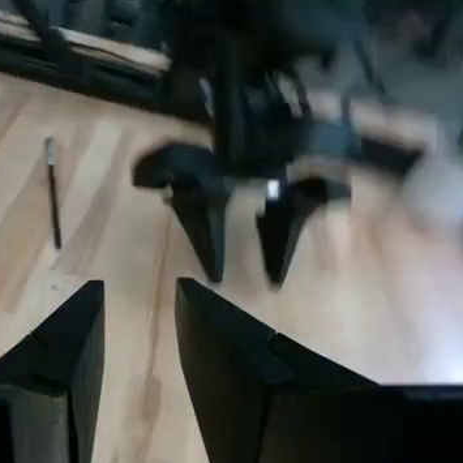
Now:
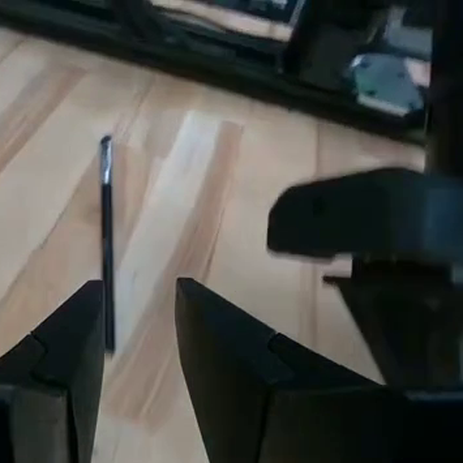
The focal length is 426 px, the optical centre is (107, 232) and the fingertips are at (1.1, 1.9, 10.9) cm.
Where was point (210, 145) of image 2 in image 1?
[115, 141]
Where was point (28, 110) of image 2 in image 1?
out of view
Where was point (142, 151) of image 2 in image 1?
[72, 147]
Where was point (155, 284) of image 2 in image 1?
[84, 217]
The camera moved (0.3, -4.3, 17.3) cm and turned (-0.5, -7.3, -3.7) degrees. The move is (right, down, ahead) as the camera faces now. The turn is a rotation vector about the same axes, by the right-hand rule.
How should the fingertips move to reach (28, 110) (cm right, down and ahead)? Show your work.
Match in image 1: out of view, so can't triangulate
Estimated depth ≈ 30.3 cm
Right of the camera = (x − centre x) × depth ÷ focal length = (28 − 107) × 30.3 ÷ 426 = -5.6 cm
Down from the camera = (y − centre y) × depth ÷ focal length = (110 − 232) × 30.3 ÷ 426 = -8.7 cm
Offset = (right, down, depth) − fingertips = (-5.6, -8.7, 30.3) − (1.1, 1.9, 10.9) = (-6.7, -10.6, 19.4) cm
Between the fingers? no
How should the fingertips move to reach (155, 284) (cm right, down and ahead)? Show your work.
Match in image 1: (84, 217)
Lens distortion: small
Without the rotation = (84, 217) rotated by (0.5, 7.3, 3.7) degrees = (139, 214)
Disparity in y = 214 − 284 = -70 px
Pixels from centre = 214 − 232 = -18 px
Depth = (focal length × move down − pixels from centre × move ahead) ÷ disparity = (426 × (-4.3) − (-18) × 17.3) ÷ (-70) = (-1831.8 − (-311.4)) ÷ (-70) = -1520.4 ÷ (-70) = 21.7 cm
Right of the camera = (x − centre x) × depth ÷ focal length = (155 − 107) × 21.7 ÷ 426 = 2.4 cm
Down from the camera = (y − centre y) × depth ÷ focal length = (284 − 232) × 21.7 ÷ 426 = 2.6 cm
Offset = (right, down, depth) − fingertips = (2.4, 2.6, 21.7) − (1.1, 1.9, 10.9) = (1.3, 0.7, 10.8) cm
Between the fingers? no
